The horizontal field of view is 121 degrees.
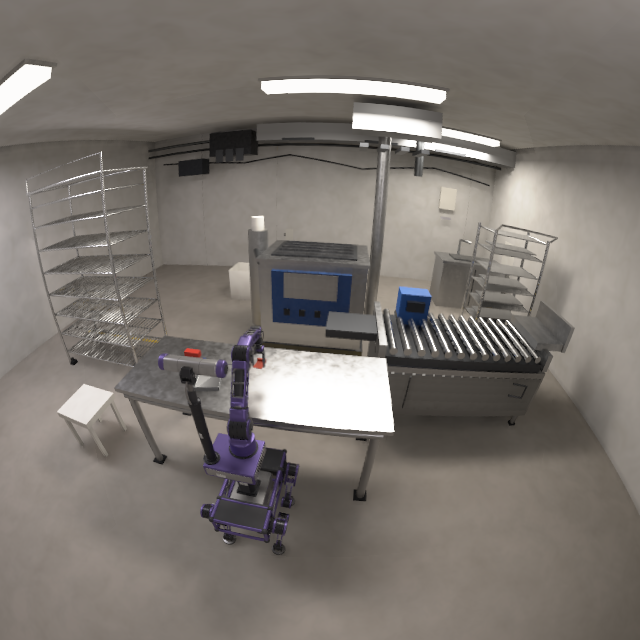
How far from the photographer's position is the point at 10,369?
9.272 ft

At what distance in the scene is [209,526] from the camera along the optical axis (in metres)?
1.727

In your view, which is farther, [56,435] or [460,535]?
[56,435]

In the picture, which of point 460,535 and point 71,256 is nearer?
point 460,535

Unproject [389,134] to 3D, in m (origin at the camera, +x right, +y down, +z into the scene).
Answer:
(0.889, -2.374, 3.297)

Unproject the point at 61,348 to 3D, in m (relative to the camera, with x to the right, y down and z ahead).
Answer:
(-4.039, 0.445, 3.495)

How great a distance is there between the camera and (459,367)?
2.391 metres

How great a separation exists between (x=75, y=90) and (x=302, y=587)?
440.9 cm

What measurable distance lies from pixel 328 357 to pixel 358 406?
56.1 centimetres

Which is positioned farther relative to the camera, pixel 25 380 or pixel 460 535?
pixel 25 380

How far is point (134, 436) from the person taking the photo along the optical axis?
7.785 feet

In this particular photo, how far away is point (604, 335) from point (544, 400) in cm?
111.8

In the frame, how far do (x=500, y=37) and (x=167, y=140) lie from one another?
23.570ft

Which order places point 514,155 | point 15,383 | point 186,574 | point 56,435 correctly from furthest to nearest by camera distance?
point 514,155
point 15,383
point 56,435
point 186,574

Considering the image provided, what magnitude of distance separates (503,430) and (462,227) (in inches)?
191.38

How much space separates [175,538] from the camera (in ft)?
5.195

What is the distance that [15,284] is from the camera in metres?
2.886

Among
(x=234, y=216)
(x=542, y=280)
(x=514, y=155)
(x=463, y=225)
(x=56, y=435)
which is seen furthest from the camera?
(x=234, y=216)

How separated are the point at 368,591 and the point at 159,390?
1.926 m

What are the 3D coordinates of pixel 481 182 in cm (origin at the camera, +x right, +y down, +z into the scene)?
(343.3, -292.3, 533.4)

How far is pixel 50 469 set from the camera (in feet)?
5.806

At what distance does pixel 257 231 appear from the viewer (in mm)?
3594

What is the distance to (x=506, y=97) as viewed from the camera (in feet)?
6.579
